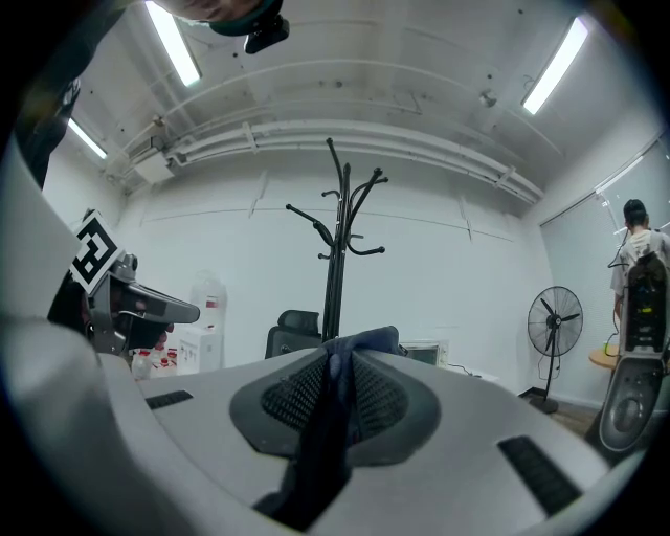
the spot at pixel <253, 345> / the spot at pixel <300, 238> distance (metres) = 1.2
the spot at pixel <448, 331> / the spot at pixel <196, 223> distance (metres) = 3.3
the spot at pixel <306, 274> / the spot at pixel <267, 372> distance (metres) = 1.5
the spot at pixel <448, 331> depth (from camera) (metres) = 1.3
extra depth of the spot at pixel <300, 238> over the spot at pixel <253, 345> (metres) = 0.3
depth to the spot at pixel <283, 291> (metres) = 1.5
